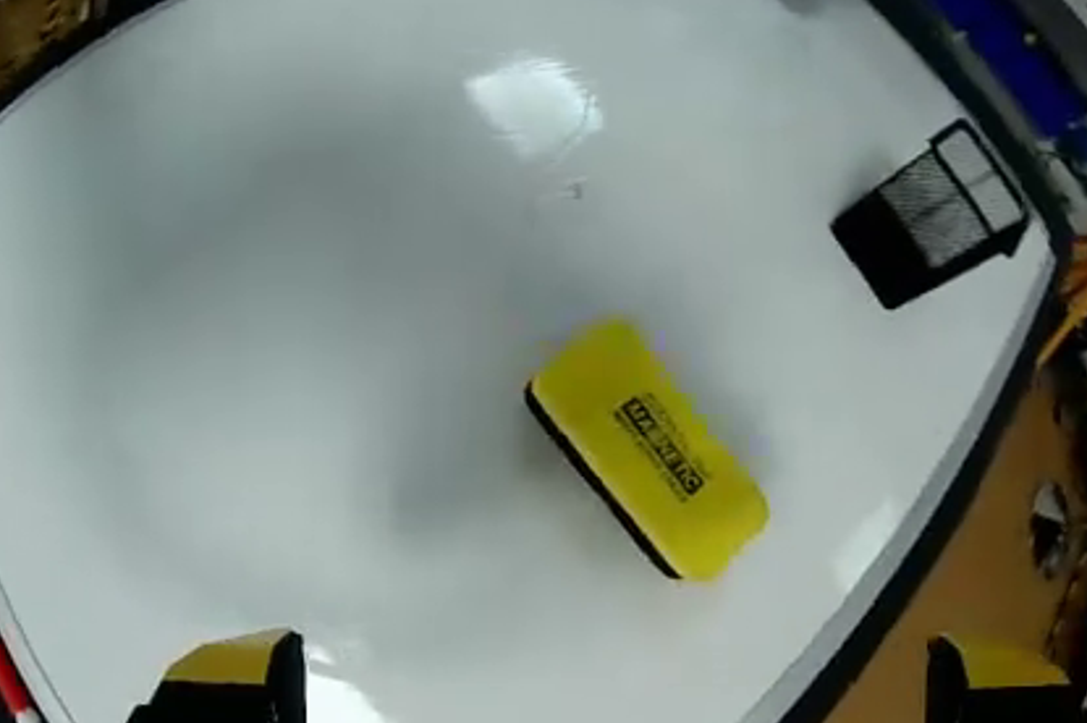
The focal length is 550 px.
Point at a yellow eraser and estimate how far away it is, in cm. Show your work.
Pixel: (606, 394)
Edges: (566, 348), (732, 560)
Apparent size = √((732 − 566)² + (560 − 348)²) = 269 px
Physical size ≈ 10.9 cm
Distance from the camera = focal length × physical size / apparent size = 550 × 10.9 / 269 = 22.3 cm
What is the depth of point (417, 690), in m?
0.19
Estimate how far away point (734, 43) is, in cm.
34.7
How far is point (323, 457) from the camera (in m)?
0.20
